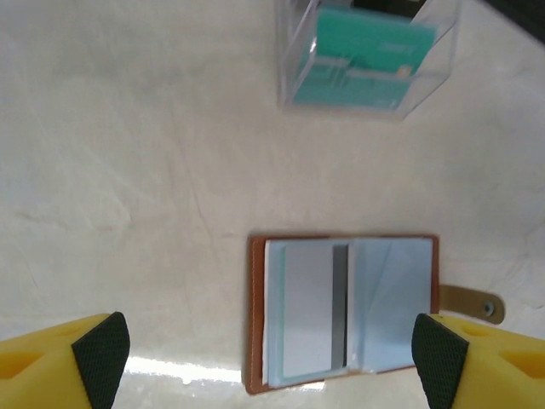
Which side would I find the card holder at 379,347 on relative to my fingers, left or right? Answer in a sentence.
The side of the gripper that the card holder at 379,347 is on is the right.
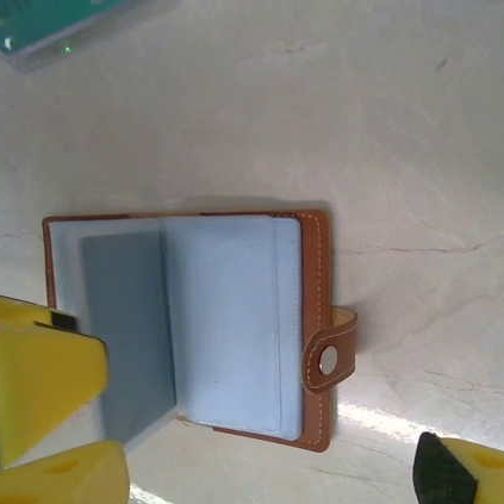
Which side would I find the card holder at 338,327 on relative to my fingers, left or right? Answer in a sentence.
The side of the gripper that the card holder at 338,327 is on is the right.
